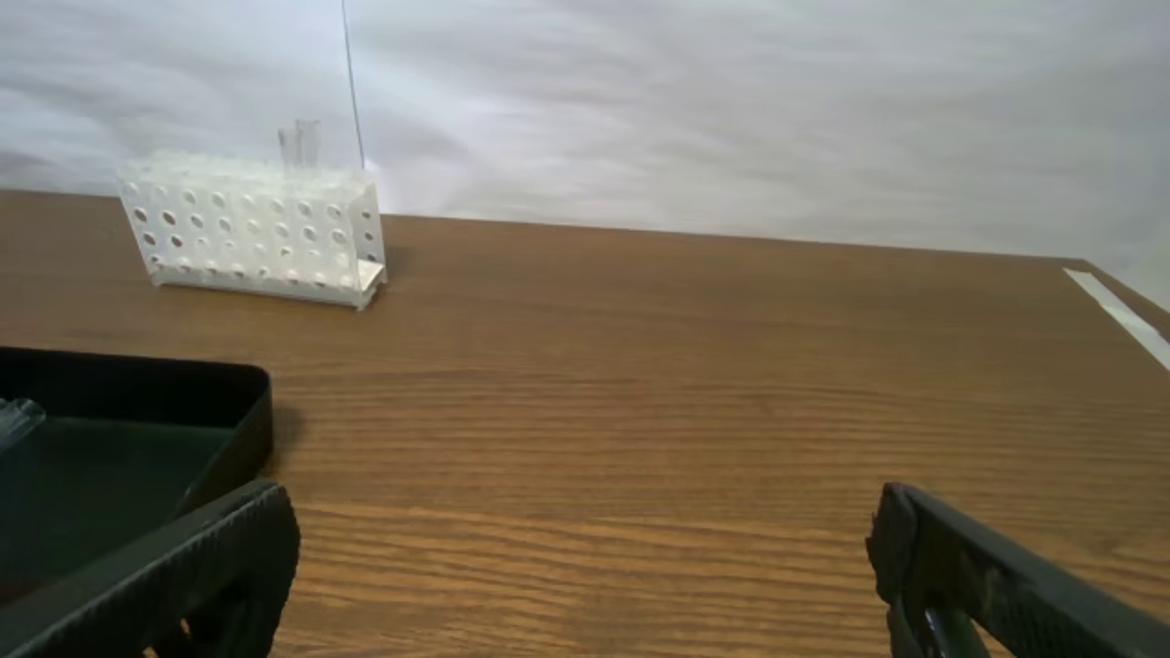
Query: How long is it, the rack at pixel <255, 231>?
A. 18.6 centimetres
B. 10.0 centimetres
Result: A
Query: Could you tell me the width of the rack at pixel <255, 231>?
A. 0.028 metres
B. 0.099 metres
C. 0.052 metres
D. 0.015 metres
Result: B
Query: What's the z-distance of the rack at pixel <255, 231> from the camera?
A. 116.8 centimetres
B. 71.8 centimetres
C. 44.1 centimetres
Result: C
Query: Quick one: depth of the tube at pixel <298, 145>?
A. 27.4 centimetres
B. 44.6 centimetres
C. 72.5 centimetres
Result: B
